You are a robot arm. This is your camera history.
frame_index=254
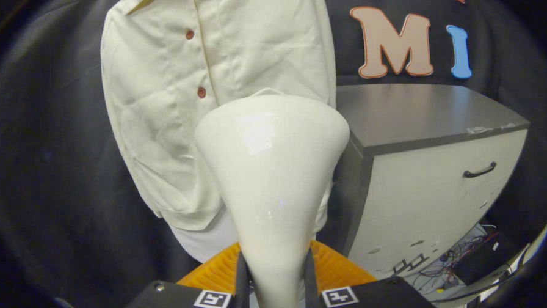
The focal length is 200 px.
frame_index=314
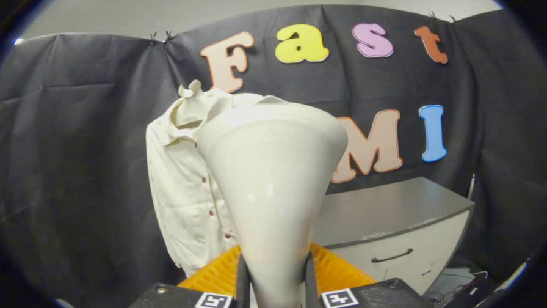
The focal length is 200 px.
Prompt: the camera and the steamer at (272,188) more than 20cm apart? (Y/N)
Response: N

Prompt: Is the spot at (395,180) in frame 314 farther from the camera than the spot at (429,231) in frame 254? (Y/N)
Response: Y

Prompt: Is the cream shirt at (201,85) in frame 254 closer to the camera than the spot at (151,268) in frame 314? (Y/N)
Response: Y

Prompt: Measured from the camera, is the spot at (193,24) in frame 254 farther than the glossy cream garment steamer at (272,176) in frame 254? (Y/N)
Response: Y

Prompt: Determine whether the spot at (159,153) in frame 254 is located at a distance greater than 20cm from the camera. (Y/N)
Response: Y

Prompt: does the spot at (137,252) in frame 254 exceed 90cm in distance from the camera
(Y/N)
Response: N

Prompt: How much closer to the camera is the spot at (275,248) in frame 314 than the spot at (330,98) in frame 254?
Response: 15cm

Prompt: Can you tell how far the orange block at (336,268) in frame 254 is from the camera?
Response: Around 9cm

